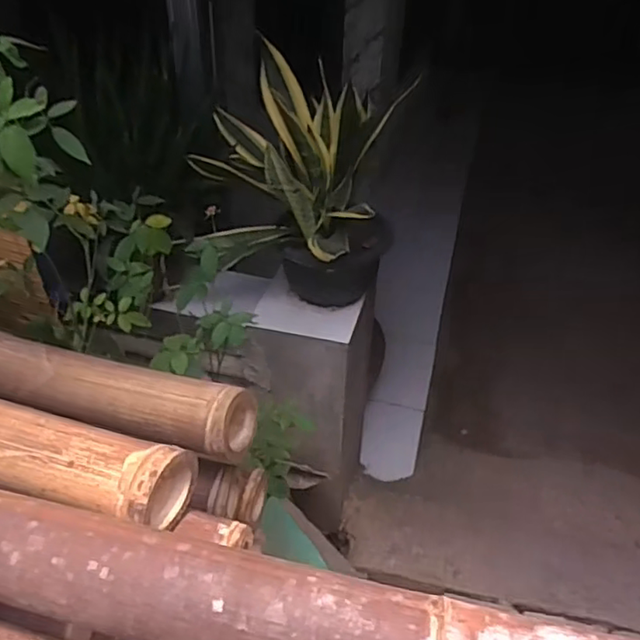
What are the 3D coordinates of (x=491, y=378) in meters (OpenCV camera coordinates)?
(0.676, 0.231, 2.384)

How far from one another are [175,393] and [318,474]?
987mm

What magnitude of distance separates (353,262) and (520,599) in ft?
3.203

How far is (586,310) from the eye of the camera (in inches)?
105.86

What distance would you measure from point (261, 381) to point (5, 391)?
74.4 centimetres

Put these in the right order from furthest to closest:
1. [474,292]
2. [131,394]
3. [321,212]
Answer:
[474,292] → [321,212] → [131,394]

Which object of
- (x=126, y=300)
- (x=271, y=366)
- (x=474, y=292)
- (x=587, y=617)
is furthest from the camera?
(x=474, y=292)

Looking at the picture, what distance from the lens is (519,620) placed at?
39.2 cm

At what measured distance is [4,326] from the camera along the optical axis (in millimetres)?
1091

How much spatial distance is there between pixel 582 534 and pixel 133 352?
1446 mm

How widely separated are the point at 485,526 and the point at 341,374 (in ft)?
2.212

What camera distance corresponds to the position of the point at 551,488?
1973 mm

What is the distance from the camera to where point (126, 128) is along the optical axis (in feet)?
3.899

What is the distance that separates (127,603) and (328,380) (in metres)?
0.989

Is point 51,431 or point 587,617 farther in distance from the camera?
point 587,617

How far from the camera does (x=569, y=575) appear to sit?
1597 millimetres

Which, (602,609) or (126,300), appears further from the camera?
(602,609)

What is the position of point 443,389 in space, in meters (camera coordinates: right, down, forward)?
(0.479, 0.269, 2.334)

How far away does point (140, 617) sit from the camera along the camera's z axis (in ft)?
1.350

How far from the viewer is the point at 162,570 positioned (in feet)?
1.376

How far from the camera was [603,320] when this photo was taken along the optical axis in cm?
263.4

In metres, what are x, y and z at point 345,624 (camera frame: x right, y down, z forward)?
(0.016, 0.196, 0.390)

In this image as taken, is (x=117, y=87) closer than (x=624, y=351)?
Yes
